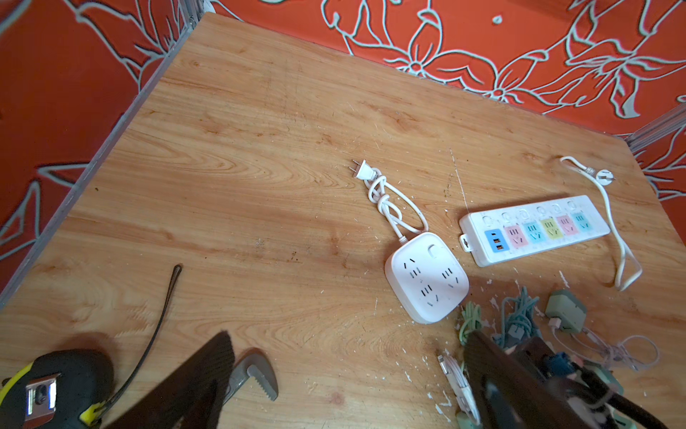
1. Estimate the distance from the camera to the white power strip near (534,230).
411 mm
2. Assess if the square white socket block near (427,276) is at a larger distance from the camera than pixel (373,97). (Y/N)
N
3. 870 mm: is pixel (146,116) farther than that from the camera? (Y/N)
N
4. Tell me the distance between pixel (68,35) and the square white socket block near (427,276).
546 mm
5. which one closer to camera, pixel (190,25) or pixel (474,221)?
pixel (474,221)
6. What distance separates pixel (146,116) from the white power strip near (534,230)?
649 mm
7. Say the depth of pixel (68,35).
304 mm
